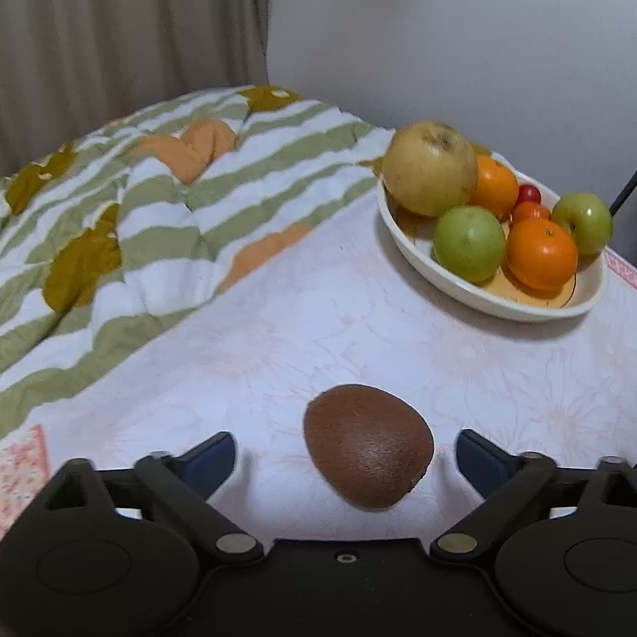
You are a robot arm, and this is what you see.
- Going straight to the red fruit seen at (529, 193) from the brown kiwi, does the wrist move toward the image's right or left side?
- right
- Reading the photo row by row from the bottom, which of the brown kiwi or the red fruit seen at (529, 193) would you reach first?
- the brown kiwi
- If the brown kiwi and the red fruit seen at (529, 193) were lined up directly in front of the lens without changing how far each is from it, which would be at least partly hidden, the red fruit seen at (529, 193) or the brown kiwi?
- the red fruit
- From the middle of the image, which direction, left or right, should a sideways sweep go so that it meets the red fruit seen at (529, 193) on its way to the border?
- right
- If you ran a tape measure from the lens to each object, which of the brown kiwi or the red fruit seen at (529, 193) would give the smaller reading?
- the brown kiwi
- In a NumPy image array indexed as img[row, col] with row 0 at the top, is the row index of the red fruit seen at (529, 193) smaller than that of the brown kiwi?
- yes
